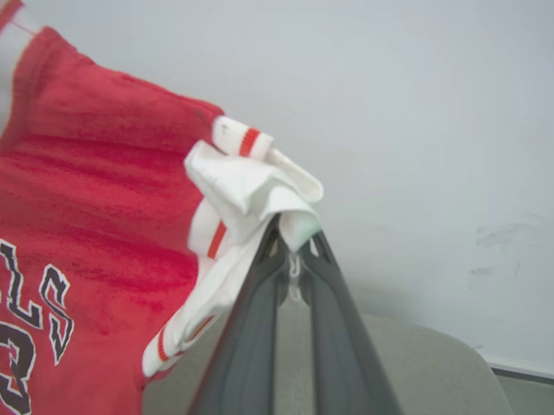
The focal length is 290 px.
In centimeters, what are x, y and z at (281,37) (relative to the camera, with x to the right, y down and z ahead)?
(0.6, -21.3, 34.7)

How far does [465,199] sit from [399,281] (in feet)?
0.748

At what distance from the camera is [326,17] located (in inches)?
12.83

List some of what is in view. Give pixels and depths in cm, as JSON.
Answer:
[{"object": "white skirting strip", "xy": [546, 372], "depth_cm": 61.7}]

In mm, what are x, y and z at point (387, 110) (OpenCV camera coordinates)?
(150, -133, 374)

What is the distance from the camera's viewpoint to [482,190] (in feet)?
1.372

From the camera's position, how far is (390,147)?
40.6 centimetres

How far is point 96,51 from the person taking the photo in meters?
0.396

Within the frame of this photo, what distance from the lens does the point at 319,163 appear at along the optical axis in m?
0.443

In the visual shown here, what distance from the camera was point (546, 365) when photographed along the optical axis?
634 mm

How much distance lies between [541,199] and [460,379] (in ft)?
0.971

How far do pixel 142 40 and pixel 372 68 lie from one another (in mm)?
306

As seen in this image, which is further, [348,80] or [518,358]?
[518,358]

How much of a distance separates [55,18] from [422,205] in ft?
1.995

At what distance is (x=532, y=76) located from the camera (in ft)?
1.035

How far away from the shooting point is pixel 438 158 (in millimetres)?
401

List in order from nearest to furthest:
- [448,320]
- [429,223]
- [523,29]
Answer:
[523,29] < [429,223] < [448,320]

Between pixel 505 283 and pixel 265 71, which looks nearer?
pixel 265 71
